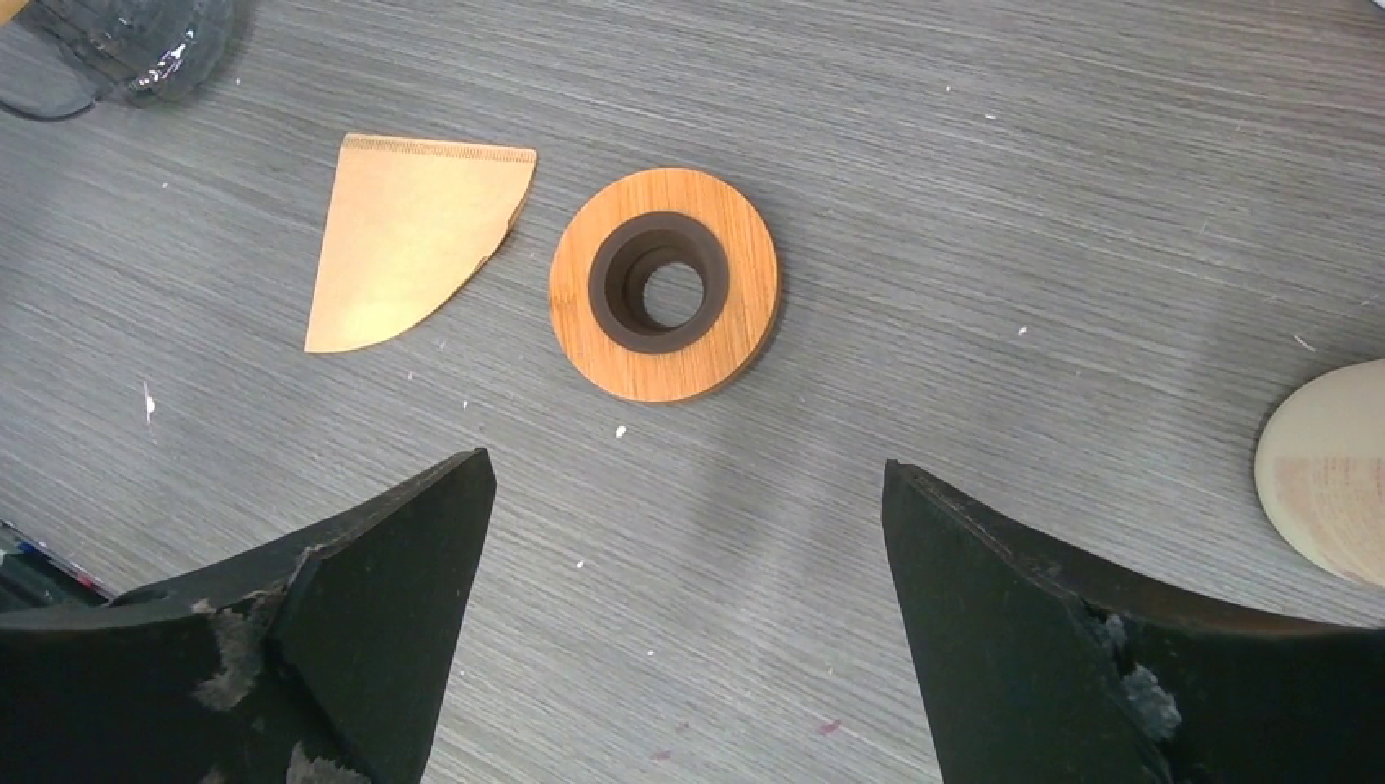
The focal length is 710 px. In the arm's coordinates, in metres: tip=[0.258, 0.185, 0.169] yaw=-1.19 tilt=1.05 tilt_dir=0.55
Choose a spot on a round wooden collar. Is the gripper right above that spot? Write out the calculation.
Round wooden collar: pixel (665, 216)
Going straight down, the gripper lands at: (788, 485)
Gap right in the picture ≈ -0.046 m
Gap up in the picture ≈ 0.111 m
Picture right, in the arm's axes = (cos(yaw), sin(yaw)) = (cos(-1.19), sin(-1.19)) = (0.372, -0.928)
Picture up, in the arm's axes = (-sin(yaw), cos(yaw)) = (0.928, 0.372)
Move = gap right × picture right + gap up × picture up = -0.046 × (0.372, -0.928) + 0.111 × (0.928, 0.372) = (0.086, 0.084) m
Target = tip + move = (0.258, 0.185) + (0.086, 0.084) = (0.344, 0.269) m
Distance to move = √(0.086² + 0.084²) = 0.120 m
Lined up (within 0.02 m)? 0.120 ≥ 0.02, so no
